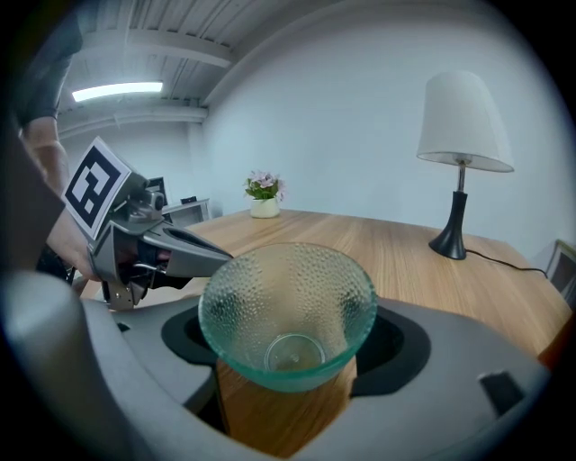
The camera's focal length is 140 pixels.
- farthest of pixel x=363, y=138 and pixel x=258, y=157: pixel x=258, y=157
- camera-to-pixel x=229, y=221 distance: 0.514 m
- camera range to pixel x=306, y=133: 0.959 m
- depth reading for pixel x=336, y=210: 1.037 m
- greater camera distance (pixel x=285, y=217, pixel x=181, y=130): pixel x=181, y=130
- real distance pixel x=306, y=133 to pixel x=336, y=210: 0.661 m
